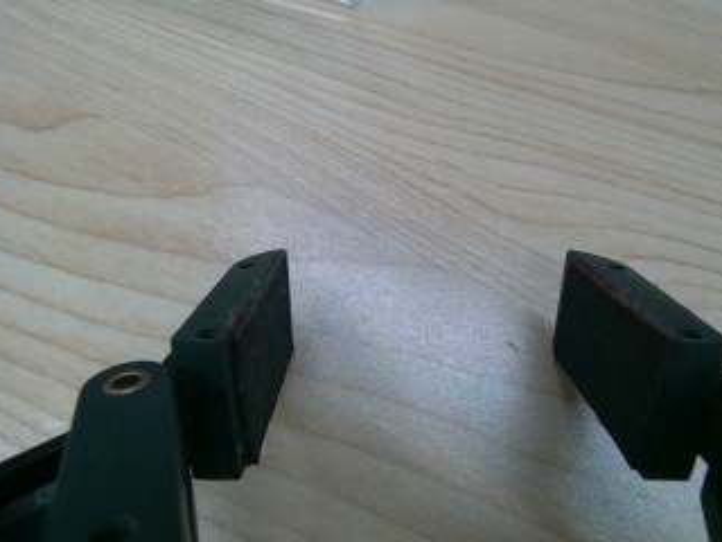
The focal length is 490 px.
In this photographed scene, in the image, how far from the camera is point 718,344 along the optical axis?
0.063 m

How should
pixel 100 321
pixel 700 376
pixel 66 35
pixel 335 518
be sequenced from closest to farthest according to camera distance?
pixel 700 376
pixel 335 518
pixel 100 321
pixel 66 35

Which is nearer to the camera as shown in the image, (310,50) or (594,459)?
(594,459)

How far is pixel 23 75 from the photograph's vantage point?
6.23 inches

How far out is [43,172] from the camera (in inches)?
5.54

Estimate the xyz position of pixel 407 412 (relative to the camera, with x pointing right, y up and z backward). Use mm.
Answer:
(10, -31, -109)

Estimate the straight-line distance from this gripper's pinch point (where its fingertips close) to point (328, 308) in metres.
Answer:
0.024

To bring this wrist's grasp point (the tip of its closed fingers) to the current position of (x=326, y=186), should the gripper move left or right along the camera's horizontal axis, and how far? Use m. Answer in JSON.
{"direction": "left", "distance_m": 0.024}

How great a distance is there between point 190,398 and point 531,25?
6.45 inches

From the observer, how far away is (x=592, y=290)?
0.271 feet

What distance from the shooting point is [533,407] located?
10.8cm

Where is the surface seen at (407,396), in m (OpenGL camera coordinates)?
(0.011, -0.028, -0.110)

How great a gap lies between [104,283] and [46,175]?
0.042 metres

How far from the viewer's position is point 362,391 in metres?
0.111

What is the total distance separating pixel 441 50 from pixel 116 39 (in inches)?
4.24

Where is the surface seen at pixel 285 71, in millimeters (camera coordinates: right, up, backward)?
(-24, 64, -157)

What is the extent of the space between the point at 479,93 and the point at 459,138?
0.066 feet

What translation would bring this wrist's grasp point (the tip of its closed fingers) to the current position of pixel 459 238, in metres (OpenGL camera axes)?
(0.012, 0.015, -0.017)

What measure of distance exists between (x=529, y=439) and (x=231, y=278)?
2.81 inches

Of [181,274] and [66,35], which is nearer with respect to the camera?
[181,274]

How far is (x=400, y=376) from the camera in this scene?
0.368 ft

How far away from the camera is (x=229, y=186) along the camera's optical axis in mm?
138

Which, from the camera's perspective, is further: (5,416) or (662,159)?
(662,159)

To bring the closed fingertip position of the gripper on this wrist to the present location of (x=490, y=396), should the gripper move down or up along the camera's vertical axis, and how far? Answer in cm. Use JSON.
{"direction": "down", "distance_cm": 2.2}

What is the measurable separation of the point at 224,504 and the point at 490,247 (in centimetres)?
8.6

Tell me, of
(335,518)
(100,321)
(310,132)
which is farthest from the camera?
(310,132)

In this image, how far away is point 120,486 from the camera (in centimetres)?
5.1
